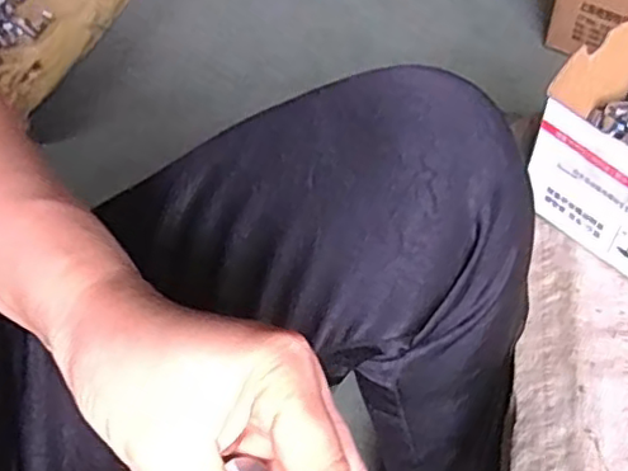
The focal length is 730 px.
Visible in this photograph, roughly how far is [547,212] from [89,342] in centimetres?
32.3

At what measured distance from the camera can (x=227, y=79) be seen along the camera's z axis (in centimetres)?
109.4

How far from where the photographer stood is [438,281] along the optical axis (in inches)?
13.31

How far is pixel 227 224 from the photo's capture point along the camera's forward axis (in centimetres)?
34.9

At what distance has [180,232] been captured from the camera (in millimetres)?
362

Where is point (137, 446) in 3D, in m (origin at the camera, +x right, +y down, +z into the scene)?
(-0.053, 0.064, 0.217)

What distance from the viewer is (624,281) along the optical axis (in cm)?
43.8

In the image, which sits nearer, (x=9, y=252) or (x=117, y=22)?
(x=9, y=252)

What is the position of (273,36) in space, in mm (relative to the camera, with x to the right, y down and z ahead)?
(-58, -298, 1176)

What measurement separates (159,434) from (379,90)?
0.632ft

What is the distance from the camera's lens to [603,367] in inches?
15.55

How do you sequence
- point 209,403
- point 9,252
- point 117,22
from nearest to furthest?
point 209,403 → point 9,252 → point 117,22

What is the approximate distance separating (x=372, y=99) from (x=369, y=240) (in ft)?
0.209

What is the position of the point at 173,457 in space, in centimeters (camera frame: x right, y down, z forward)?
(-4.2, 6.7, 21.6)

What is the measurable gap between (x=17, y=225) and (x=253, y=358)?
0.331 ft

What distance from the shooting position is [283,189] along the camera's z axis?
33.7 centimetres

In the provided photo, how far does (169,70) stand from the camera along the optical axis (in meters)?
1.113

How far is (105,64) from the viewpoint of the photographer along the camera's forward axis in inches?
43.59

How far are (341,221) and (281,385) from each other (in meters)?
0.123

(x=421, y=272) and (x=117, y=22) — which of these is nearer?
(x=421, y=272)

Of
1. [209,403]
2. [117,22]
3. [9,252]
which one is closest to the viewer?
[209,403]

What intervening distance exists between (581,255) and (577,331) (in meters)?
0.061
